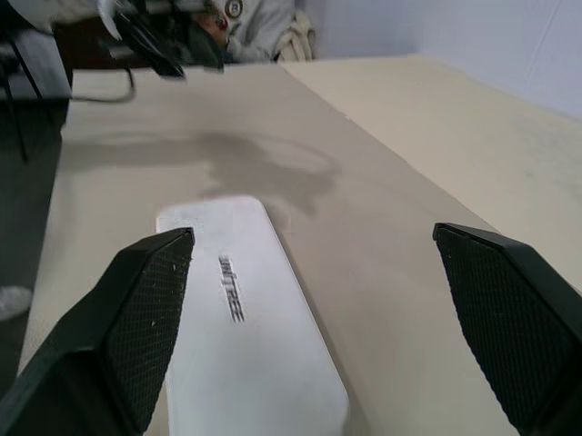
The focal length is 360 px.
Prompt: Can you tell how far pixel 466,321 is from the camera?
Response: approximately 0.085 m

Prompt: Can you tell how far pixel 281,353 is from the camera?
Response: approximately 0.217 m

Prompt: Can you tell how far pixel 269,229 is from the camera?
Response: approximately 0.305 m

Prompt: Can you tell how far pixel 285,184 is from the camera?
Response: approximately 0.388 m

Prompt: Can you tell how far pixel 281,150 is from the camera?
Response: approximately 0.454 m

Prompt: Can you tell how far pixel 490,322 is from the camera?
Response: approximately 0.075 m

